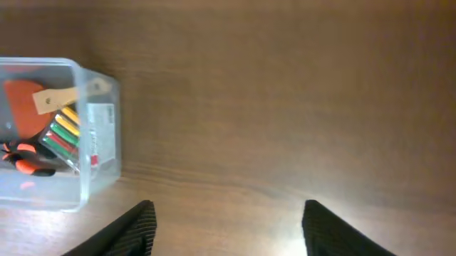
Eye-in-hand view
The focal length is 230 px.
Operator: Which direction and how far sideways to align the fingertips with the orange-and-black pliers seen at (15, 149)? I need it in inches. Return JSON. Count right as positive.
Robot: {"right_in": -13.7}
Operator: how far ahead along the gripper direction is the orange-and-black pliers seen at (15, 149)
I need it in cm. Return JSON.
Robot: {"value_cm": 25.1}
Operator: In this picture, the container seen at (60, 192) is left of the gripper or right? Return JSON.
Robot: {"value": "left"}
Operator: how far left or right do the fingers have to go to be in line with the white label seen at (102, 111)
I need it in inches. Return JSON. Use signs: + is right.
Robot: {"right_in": -6.6}
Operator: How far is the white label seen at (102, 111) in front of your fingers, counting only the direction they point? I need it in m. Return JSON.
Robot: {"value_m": 0.218}
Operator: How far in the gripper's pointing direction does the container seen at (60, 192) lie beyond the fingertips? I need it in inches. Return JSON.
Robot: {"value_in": 8.0}
